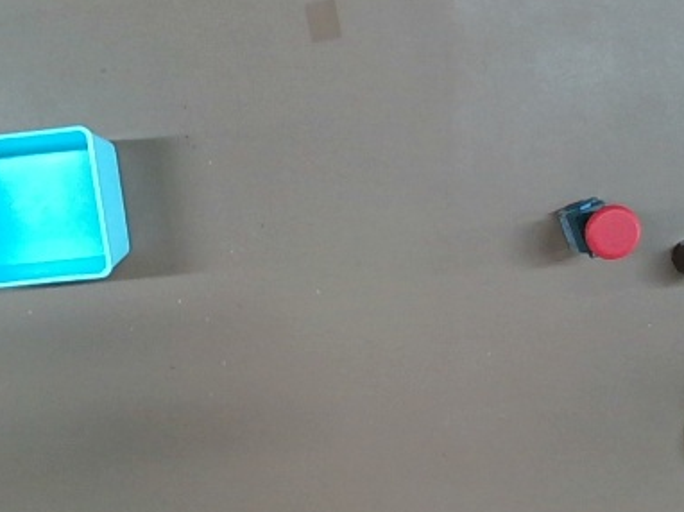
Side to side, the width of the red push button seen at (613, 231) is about 1.5 inches.
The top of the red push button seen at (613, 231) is 3.0 inches above the table.
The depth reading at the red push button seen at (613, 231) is 19.1 inches.
